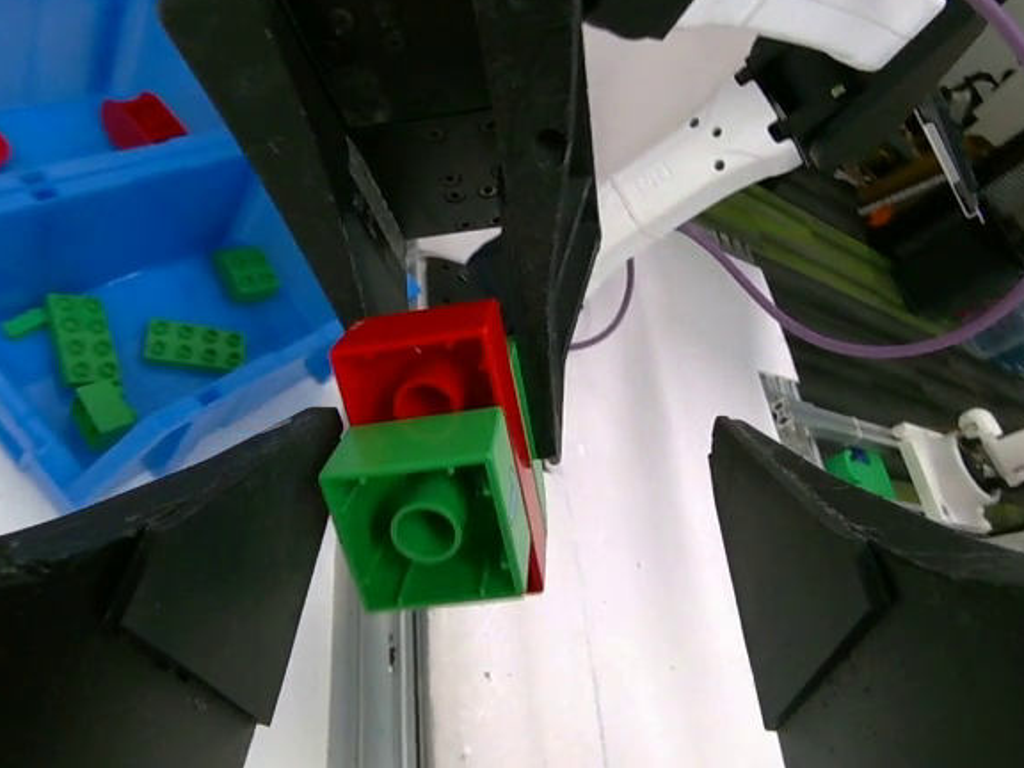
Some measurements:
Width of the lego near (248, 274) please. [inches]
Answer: 1.4 in.
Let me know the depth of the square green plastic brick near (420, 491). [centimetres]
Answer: 12.4 cm.
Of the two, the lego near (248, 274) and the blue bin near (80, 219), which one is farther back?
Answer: The lego.
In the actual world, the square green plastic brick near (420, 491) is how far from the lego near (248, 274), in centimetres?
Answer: 45.7 cm.
